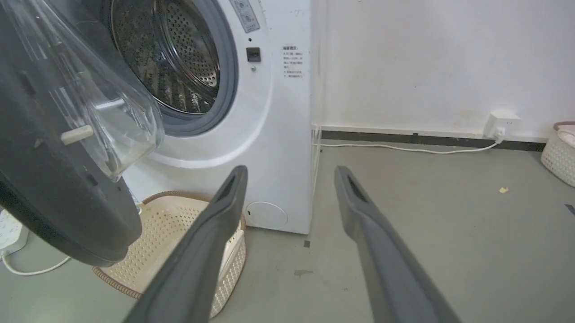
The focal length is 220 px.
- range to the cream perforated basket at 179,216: 0.62 metres
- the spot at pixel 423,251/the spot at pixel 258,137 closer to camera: the spot at pixel 258,137
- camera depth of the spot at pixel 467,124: 0.86 metres
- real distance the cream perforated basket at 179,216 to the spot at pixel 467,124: 1.11 metres
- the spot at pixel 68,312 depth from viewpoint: 0.50 metres
